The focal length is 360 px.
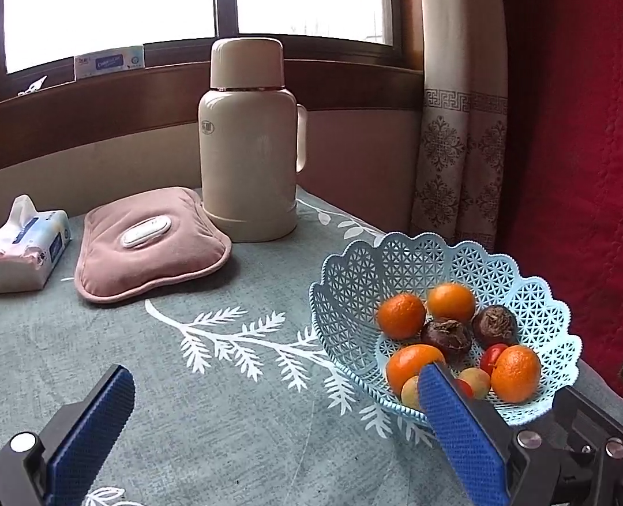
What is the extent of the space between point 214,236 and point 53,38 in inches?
23.45

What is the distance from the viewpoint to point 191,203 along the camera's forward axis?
0.435m

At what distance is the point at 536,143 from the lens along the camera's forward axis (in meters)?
0.859

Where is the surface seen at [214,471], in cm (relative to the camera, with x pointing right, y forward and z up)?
(-5.5, 17.7, -13.1)

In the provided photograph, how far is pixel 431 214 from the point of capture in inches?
38.51

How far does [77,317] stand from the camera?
0.902 ft

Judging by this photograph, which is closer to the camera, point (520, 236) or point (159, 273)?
point (159, 273)

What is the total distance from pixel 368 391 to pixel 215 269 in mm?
214

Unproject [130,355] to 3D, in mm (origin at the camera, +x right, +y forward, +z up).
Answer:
(-145, 252, -83)

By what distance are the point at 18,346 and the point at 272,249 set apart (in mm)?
294

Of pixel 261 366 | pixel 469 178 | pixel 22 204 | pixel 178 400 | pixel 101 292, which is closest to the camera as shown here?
pixel 178 400

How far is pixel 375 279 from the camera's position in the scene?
323 millimetres

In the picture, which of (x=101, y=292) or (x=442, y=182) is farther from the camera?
(x=442, y=182)

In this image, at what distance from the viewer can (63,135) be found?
1.534 feet

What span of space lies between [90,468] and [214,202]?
1.268 ft

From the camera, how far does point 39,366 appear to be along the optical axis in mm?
222

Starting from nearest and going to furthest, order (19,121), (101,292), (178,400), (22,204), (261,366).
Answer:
(178,400), (261,366), (101,292), (22,204), (19,121)

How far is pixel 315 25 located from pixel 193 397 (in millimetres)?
896

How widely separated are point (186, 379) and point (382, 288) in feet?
0.621

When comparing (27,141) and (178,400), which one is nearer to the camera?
(178,400)

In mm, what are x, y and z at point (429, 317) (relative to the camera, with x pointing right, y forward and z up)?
(110, 313, -58)

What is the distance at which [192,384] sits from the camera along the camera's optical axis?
23.5 cm

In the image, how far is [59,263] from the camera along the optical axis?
0.364 metres
